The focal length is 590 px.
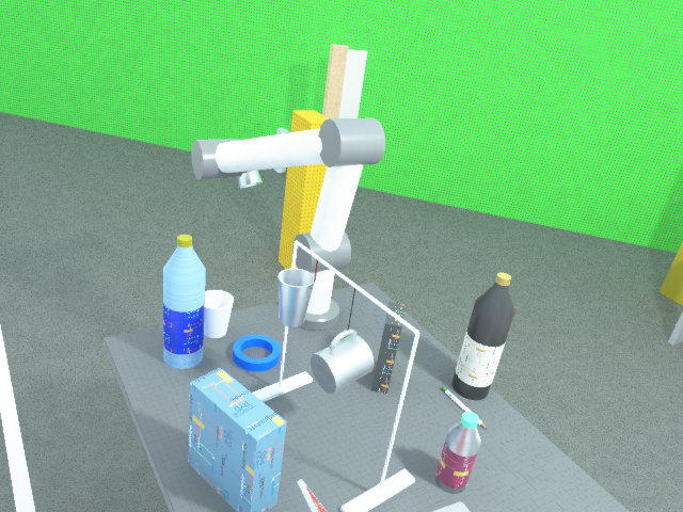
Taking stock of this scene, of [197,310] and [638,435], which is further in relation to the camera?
[638,435]

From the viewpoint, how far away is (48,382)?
218.0 cm

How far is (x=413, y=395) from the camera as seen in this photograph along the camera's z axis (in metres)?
1.36

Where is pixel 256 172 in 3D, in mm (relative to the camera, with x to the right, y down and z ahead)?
(-268, -264, 1863)

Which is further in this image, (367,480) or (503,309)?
(503,309)

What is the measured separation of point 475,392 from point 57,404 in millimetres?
1519

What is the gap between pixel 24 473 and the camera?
0.79 metres

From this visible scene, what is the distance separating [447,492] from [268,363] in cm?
48.3

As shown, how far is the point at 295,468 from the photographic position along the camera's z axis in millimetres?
1127

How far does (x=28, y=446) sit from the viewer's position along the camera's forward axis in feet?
6.29

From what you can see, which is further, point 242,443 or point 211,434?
point 211,434

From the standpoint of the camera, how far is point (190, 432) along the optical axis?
3.485 ft

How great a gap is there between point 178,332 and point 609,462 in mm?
1752

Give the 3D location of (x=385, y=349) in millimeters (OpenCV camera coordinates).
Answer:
(97, 205, 1294)

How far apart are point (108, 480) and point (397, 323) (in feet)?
3.83

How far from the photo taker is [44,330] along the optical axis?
95.99 inches

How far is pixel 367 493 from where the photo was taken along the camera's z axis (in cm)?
108.5
